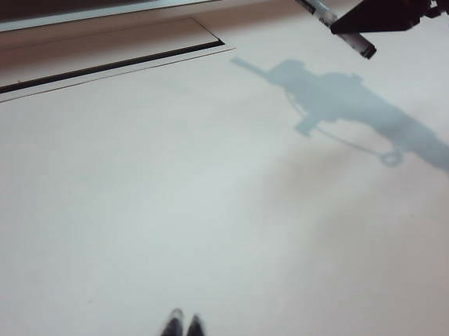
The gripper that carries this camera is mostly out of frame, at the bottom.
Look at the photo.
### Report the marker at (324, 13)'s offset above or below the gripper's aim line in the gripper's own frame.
5.6 centimetres up

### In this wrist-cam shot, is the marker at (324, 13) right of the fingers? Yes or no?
Yes

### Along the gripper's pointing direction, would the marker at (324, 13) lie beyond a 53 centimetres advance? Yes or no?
No

